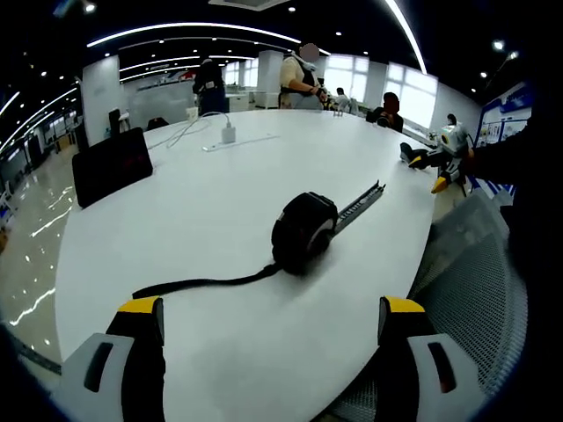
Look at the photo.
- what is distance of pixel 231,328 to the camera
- Roughly 160 mm from the viewpoint.
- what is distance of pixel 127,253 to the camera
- Roughly 209 mm from the viewpoint.
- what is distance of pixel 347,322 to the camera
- Roughly 171 mm from the viewpoint.
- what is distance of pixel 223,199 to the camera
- Roughly 330 mm from the viewpoint.
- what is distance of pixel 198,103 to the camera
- Roughly 2393 mm from the viewpoint.
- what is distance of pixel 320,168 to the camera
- Roughly 469 mm from the viewpoint.
